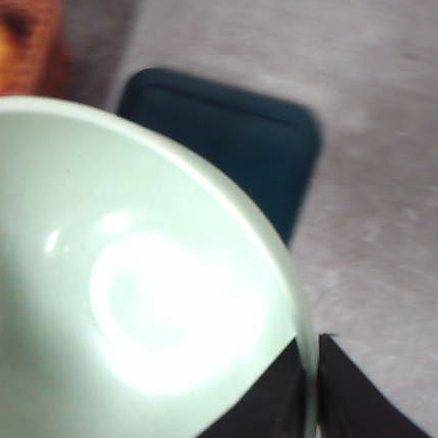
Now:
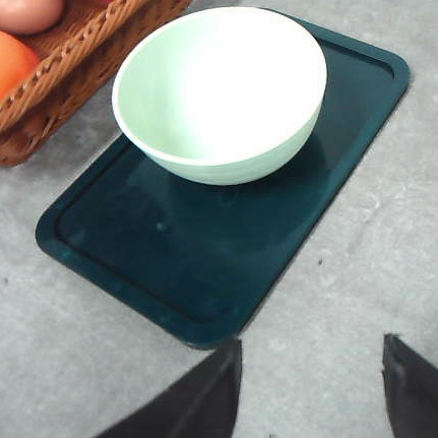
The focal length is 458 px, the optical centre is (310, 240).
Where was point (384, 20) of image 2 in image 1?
[282, 50]
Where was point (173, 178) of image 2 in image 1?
hidden
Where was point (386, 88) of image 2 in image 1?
[298, 155]
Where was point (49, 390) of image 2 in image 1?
out of view
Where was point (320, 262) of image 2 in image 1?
hidden
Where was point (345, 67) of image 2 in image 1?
[250, 133]
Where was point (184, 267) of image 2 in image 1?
hidden
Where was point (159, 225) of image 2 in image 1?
hidden
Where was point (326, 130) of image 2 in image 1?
hidden
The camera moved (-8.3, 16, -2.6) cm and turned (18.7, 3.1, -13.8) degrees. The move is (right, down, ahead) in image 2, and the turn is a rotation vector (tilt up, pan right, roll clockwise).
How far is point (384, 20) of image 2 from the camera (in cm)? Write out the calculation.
In image 1: (282, 50)
Lens distortion: small
Without the rotation = (282, 50) rotated by (-18.7, -3.1, 13.8) degrees = (286, 204)
Shift in y = 204 − 20 = 184 px
Pixels from centre = 204 − 240 = -36 px
Depth = (focal length × move down − pixels from centre × move ahead) ÷ shift = (458 × 16 − (-36) × (-2.6)) ÷ 184 = (7328 − 93.6) ÷ 184 = 7234.4 ÷ 184 = 39.3 cm
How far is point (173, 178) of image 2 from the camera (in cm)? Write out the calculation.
In image 1: hidden, so can't triangulate
Depth ≈ 33.0 cm
